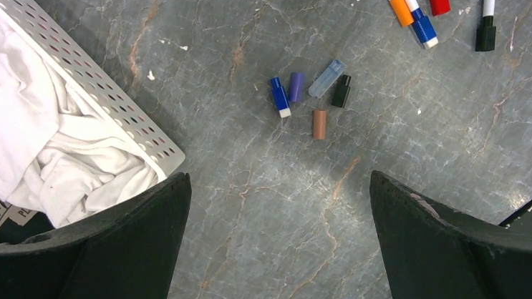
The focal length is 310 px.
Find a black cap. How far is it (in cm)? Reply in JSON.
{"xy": [487, 30], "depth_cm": 29.9}
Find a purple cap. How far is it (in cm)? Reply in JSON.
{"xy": [297, 76], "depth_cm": 31.6}
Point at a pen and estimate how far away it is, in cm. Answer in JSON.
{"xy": [422, 24], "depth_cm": 30.1}
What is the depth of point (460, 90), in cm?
32.2
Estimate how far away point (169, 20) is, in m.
0.32
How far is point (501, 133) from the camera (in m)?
0.33
